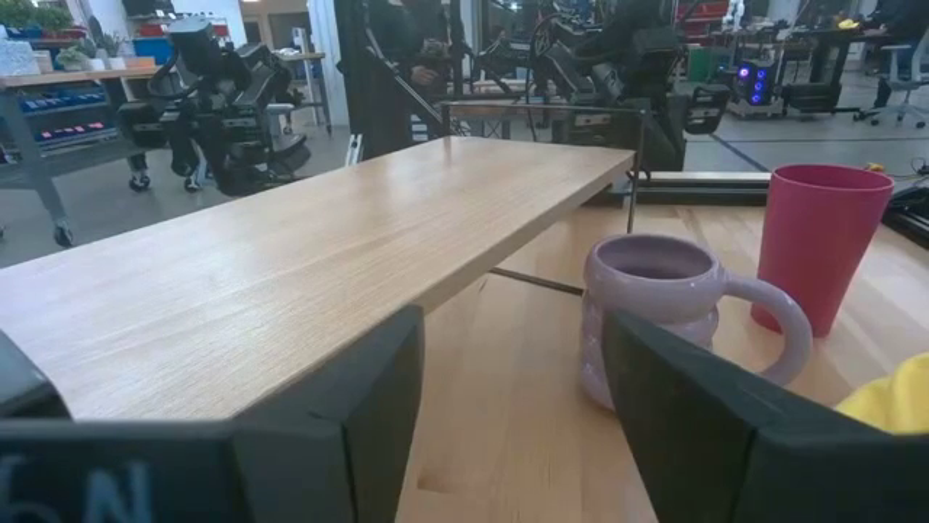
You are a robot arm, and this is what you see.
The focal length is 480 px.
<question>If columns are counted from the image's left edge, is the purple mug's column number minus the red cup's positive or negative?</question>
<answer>negative</answer>
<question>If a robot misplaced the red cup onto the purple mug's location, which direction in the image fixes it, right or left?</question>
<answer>right</answer>
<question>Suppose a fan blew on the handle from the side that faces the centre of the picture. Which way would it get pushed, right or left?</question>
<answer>right</answer>
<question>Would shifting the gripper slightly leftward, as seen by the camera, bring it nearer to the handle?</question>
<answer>no</answer>
